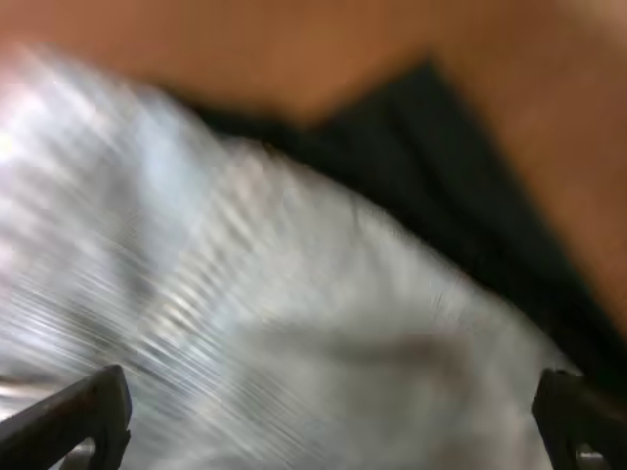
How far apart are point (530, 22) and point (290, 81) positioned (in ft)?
0.448

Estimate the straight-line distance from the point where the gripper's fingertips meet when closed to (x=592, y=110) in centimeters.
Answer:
19.5

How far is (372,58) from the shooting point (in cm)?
22.8

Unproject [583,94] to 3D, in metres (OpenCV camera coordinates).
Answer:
(0.137, -0.071, 0.204)

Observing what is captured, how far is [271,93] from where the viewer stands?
0.746ft

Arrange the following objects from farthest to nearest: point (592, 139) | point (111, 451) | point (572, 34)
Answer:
point (572, 34), point (592, 139), point (111, 451)

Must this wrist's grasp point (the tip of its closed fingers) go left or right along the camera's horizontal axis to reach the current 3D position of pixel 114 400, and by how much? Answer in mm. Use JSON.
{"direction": "left", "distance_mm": 48}

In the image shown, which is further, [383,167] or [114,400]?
[383,167]

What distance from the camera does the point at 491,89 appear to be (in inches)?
8.31

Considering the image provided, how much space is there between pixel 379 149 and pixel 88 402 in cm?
16.3

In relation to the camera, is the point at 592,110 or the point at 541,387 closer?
the point at 541,387

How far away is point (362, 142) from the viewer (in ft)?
0.686

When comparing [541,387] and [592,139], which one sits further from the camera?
[592,139]

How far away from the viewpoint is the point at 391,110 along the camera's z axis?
0.703 feet

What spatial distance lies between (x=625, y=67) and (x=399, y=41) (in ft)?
0.388

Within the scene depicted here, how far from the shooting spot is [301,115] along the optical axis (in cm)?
22.0

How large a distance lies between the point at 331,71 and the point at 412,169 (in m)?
0.074

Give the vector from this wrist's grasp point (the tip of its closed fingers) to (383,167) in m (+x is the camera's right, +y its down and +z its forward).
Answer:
(0.028, -0.067, 0.108)

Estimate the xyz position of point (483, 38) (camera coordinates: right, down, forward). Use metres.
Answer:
(0.093, -0.107, 0.224)

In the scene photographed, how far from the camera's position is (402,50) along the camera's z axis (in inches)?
8.96

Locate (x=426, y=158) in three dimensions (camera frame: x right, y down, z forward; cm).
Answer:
(5.5, -3.7, 20.1)

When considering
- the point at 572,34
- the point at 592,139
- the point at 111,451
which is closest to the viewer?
the point at 111,451

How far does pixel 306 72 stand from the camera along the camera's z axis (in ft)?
0.754

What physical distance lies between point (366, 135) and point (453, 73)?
2.33 inches

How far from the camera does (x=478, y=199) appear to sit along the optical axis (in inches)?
7.51
